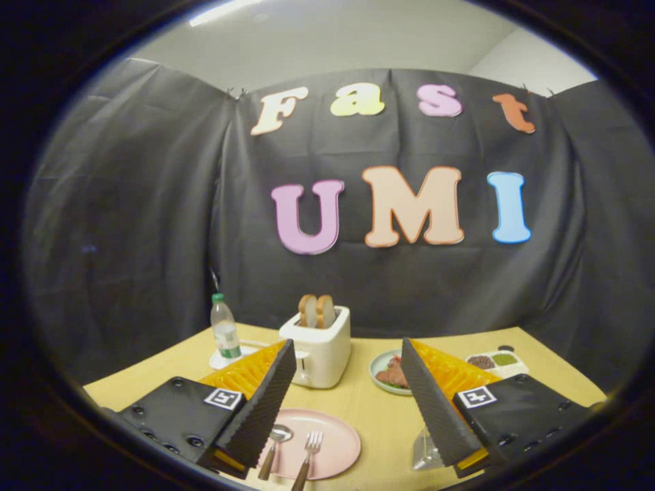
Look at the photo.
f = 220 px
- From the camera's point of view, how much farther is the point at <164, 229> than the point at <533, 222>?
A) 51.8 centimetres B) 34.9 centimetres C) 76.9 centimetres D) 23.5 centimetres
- D
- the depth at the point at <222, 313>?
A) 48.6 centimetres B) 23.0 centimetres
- A
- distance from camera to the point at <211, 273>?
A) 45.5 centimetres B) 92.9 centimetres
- B
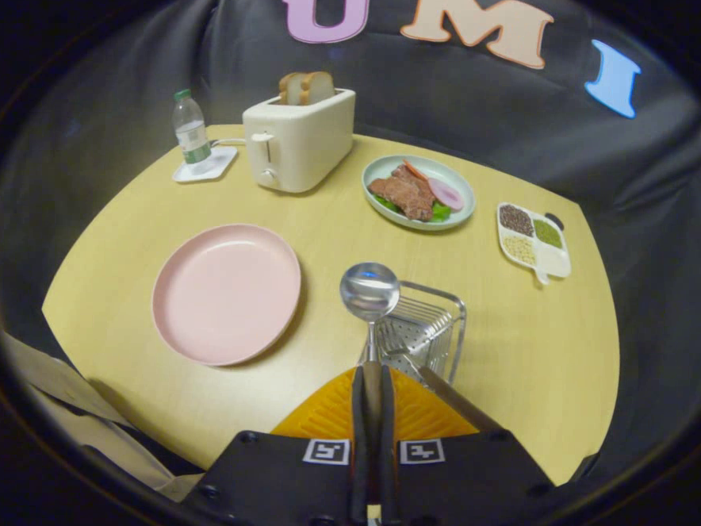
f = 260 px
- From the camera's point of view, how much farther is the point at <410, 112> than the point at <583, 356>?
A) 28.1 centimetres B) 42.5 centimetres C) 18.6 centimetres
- A
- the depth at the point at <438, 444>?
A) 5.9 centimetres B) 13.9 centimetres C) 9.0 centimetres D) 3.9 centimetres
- A
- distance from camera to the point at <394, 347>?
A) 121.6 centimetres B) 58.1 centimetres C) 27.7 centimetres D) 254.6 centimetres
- C
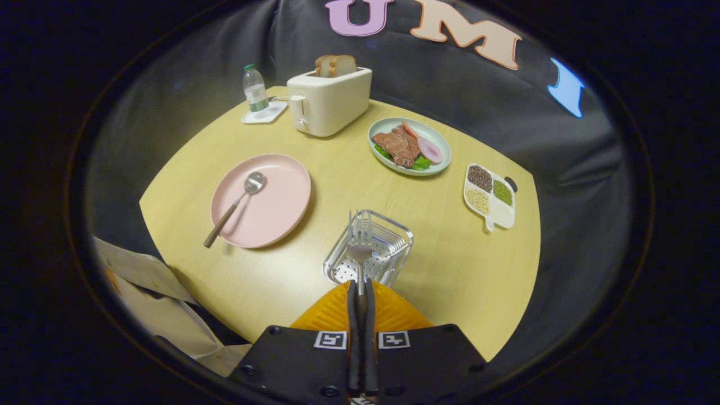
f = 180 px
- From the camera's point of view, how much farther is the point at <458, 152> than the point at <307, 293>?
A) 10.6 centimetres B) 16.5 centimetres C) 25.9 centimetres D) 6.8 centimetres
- B
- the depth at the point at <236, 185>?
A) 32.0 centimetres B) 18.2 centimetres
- A
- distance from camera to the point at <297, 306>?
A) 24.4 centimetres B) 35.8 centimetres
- A
